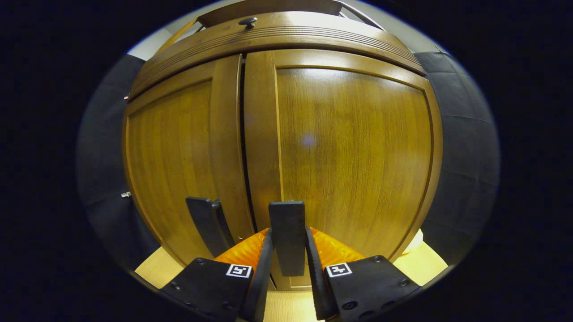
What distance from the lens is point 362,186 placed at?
0.454 ft

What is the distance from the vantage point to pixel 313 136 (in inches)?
5.08

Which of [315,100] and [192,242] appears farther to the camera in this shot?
[192,242]

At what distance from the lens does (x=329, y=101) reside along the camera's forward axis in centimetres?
12.1

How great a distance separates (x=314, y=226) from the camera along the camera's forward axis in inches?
5.91

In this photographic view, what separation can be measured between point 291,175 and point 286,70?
120 mm

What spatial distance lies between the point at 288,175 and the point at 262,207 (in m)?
0.047

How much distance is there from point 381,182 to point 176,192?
254 millimetres

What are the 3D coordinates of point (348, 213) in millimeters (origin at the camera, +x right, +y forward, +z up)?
(69, 146, -63)

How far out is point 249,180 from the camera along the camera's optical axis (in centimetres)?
13.6

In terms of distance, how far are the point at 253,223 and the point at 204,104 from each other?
16.1 centimetres

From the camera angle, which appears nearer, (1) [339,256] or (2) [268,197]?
(1) [339,256]

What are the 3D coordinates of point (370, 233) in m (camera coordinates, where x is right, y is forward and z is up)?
(0.115, 0.153, -0.109)

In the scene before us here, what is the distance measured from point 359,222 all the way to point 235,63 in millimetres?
256

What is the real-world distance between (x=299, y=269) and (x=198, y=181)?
16.3 centimetres

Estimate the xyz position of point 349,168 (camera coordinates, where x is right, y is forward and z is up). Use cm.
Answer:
(6.3, 13.4, -0.4)

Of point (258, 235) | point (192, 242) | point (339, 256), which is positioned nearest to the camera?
point (339, 256)

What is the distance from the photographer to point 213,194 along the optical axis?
143mm

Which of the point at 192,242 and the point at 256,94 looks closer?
the point at 256,94

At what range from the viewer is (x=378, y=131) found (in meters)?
0.125

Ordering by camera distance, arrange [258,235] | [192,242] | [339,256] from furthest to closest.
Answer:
[192,242]
[258,235]
[339,256]

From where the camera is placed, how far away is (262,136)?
128 millimetres

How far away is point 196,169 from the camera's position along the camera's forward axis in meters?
0.138
